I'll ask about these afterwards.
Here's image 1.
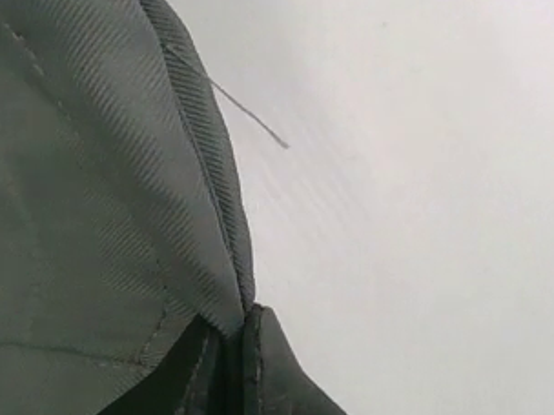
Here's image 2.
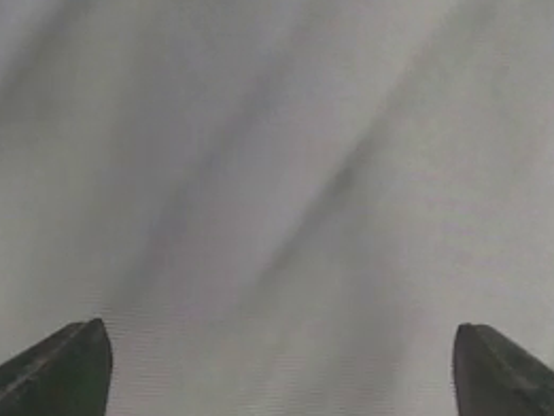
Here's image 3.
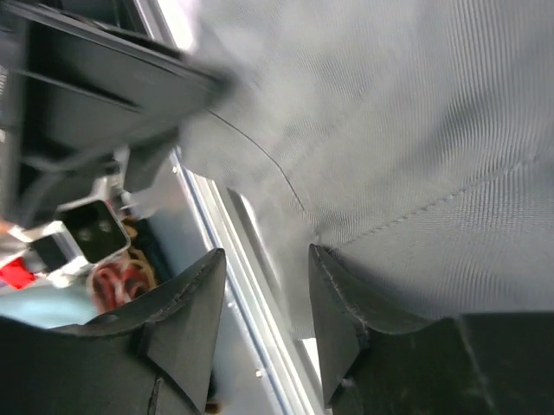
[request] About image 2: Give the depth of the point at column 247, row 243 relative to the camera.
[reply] 19.8 centimeters.
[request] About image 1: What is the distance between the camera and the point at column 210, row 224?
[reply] Estimated at 14.2 centimeters.
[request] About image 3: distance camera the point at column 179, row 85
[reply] I'd estimate 14.1 centimeters.
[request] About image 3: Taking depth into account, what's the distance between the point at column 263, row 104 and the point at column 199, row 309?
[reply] About 10.6 centimeters apart.
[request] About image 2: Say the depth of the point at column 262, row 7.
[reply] Close to 18.2 centimeters.
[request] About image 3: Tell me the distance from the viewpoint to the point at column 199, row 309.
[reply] It's 9.8 centimeters away.
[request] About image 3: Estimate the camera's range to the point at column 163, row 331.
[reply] Close to 6.9 centimeters.
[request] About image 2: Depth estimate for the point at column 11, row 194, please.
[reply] Roughly 18.5 centimeters from the viewpoint.
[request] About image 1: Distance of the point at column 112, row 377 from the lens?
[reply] The point at column 112, row 377 sits about 20.2 centimeters away.
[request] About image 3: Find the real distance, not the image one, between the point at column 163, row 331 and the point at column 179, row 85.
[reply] The distance is about 10.6 centimeters.
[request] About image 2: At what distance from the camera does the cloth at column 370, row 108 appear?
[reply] Estimated at 19.3 centimeters.
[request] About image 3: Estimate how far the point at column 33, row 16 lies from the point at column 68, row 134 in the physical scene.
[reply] It's about 4.7 centimeters.
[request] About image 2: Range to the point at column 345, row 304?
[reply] Close to 20.7 centimeters.
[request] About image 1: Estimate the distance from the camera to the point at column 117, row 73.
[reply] 14.2 centimeters.
